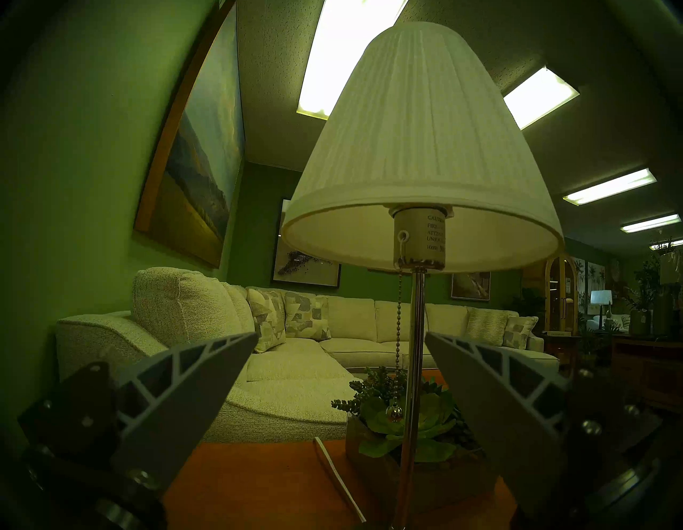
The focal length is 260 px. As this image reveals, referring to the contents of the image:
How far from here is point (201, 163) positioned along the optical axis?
116.9 centimetres

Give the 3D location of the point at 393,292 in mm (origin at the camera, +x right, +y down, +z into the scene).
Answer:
(649, 352, 3138)

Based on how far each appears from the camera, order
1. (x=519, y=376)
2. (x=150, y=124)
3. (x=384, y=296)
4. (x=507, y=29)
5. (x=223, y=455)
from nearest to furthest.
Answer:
(x=519, y=376) < (x=223, y=455) < (x=150, y=124) < (x=507, y=29) < (x=384, y=296)

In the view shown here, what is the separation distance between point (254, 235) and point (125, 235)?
2.08 meters

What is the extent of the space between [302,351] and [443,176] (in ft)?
6.03

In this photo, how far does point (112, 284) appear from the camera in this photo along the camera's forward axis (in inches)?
25.53

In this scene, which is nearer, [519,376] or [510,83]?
[519,376]

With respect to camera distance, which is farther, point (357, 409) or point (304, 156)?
point (304, 156)

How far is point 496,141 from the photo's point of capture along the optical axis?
0.13 metres

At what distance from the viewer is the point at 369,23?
1.20 m

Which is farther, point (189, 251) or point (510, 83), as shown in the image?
point (510, 83)

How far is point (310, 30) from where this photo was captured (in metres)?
1.33

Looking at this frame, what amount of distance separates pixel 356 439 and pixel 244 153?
2846mm

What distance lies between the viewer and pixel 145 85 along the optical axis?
2.035ft

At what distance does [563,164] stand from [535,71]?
1533 mm

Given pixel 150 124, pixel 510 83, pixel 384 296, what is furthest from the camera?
pixel 384 296

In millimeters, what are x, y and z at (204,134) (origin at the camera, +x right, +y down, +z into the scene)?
(-633, -603, 1126)

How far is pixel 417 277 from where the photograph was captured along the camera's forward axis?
22.4 cm

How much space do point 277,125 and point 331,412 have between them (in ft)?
7.71

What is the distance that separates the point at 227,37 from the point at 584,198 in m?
4.04

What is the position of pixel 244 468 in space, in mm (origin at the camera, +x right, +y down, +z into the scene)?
(-156, 336, 374)

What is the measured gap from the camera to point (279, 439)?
19.23 inches

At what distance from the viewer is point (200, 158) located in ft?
3.76
